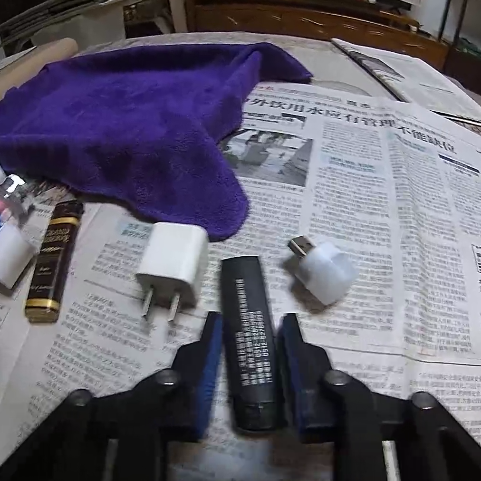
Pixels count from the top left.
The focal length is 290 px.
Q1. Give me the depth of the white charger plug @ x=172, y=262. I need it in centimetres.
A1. 12.1 centimetres

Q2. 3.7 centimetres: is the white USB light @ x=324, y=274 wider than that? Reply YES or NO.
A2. NO

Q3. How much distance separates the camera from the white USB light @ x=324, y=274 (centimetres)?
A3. 12.5 centimetres

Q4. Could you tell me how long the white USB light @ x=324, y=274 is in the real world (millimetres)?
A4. 37 millimetres

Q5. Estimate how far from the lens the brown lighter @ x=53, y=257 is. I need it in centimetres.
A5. 13.8 centimetres

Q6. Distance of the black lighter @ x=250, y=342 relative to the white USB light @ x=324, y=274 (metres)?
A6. 0.043 metres

